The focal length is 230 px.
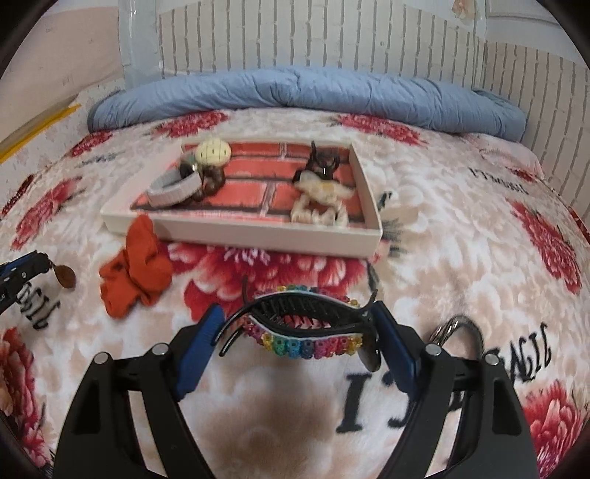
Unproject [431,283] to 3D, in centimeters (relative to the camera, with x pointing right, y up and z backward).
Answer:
(13.7, -4.2, -19.9)

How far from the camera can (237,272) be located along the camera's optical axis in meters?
0.20

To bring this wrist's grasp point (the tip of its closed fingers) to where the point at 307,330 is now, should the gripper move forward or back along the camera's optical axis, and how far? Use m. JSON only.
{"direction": "back", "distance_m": 0.033}

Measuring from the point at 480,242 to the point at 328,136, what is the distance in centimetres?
36.5

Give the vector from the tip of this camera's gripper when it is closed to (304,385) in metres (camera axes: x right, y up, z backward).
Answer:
(0.005, -0.063, -0.006)

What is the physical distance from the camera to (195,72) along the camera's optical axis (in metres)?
0.88

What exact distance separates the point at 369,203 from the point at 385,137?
0.35 m

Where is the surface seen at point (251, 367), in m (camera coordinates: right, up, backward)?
(-0.032, -0.090, -0.143)

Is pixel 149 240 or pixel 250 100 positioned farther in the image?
pixel 250 100

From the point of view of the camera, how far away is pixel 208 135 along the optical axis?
473mm

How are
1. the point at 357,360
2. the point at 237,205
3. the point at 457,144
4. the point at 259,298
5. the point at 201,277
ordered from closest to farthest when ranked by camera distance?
the point at 259,298
the point at 357,360
the point at 201,277
the point at 237,205
the point at 457,144

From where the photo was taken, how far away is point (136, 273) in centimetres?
13.9

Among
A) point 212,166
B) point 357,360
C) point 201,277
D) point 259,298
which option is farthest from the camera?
point 212,166

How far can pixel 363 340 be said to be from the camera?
95mm

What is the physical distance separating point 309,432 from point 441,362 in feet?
0.34

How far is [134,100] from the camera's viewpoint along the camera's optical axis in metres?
0.62

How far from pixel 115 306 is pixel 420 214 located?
1.154 feet

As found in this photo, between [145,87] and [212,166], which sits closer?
[212,166]

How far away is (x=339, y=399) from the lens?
12.6cm

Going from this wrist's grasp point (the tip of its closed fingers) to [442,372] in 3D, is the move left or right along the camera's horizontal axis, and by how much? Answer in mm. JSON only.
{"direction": "right", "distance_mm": 46}

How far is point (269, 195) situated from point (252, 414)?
0.798 ft

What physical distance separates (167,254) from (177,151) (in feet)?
0.85

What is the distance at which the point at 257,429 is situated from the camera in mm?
109

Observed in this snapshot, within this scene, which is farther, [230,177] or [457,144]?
[457,144]

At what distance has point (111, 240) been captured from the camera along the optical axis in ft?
0.73

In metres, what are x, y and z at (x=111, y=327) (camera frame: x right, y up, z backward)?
(-0.170, -0.079, -0.146)

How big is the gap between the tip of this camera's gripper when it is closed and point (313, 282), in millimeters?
74
